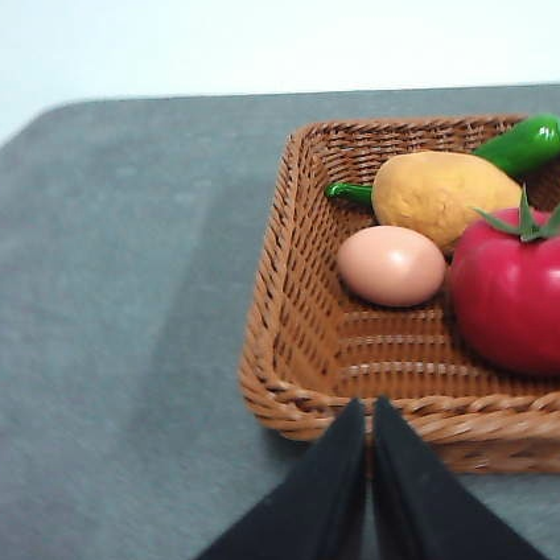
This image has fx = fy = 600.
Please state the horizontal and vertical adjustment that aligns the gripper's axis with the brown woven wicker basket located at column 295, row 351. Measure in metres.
left by 0.032 m; down by 0.049 m
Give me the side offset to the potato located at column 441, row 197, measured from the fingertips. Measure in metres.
right by 0.040 m
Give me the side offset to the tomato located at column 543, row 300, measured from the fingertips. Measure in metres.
right by 0.070 m
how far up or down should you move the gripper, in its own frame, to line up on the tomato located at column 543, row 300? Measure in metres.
down by 0.026 m
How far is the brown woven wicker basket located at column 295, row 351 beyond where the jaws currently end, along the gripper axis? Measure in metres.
0.119 m
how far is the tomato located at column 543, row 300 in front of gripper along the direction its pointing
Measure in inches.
4.7 in
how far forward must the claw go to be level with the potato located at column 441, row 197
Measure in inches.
9.0 in
